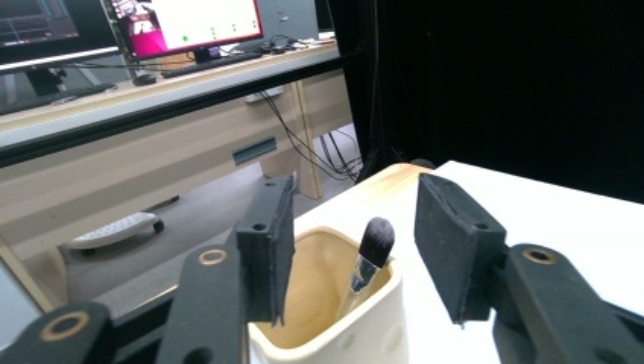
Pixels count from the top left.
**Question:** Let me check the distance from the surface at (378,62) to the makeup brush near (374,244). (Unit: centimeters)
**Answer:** 117.4

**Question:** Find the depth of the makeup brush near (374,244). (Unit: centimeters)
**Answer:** 17.2

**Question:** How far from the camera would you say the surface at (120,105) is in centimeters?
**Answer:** 107.9

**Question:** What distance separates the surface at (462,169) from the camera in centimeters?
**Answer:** 47.8

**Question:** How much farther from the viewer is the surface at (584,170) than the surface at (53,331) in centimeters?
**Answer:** 92.7

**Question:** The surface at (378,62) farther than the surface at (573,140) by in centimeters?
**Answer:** 26.0

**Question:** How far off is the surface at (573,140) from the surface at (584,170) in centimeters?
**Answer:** 9.8

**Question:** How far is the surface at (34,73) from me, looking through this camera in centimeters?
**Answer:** 130.9

